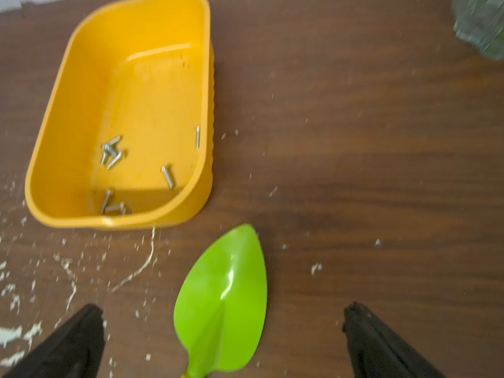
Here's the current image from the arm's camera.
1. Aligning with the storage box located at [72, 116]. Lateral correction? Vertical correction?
Left by 16.0 centimetres / up by 1.6 centimetres
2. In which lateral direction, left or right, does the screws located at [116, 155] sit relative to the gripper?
Left
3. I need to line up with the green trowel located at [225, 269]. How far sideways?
Right by 0.4 centimetres
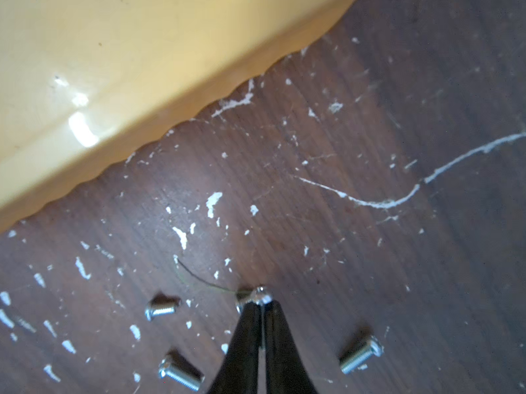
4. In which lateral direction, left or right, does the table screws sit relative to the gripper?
Left
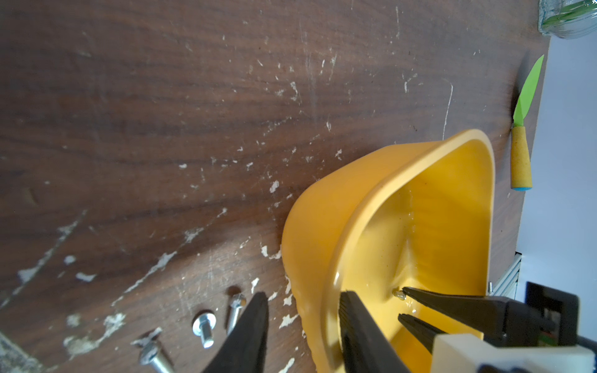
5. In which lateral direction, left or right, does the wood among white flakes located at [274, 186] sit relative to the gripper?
Left
